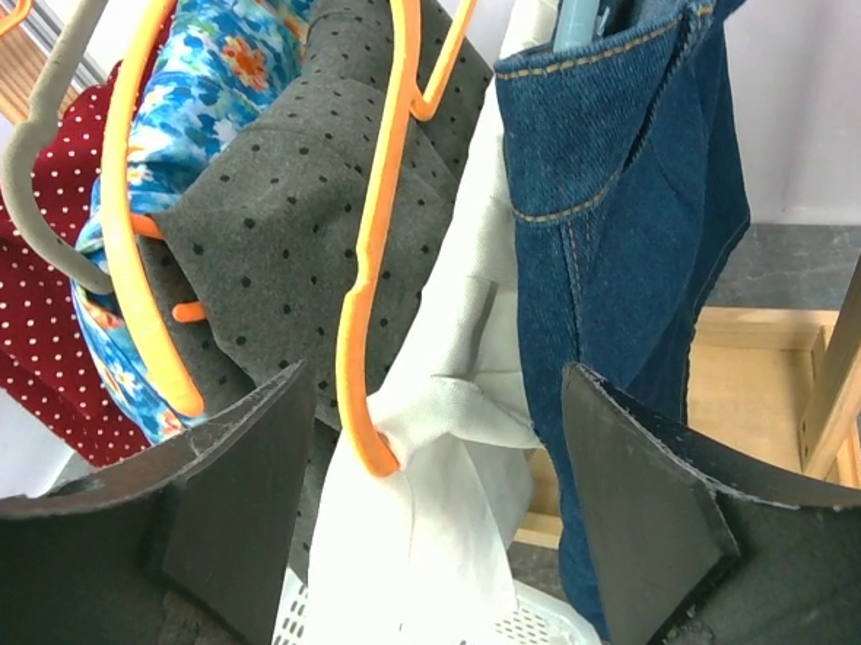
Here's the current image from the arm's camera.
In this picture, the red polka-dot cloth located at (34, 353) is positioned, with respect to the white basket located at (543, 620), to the left.
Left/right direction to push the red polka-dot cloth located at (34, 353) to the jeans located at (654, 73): right.
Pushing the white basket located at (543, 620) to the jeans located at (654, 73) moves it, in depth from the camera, closer
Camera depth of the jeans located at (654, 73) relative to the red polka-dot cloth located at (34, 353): closer.
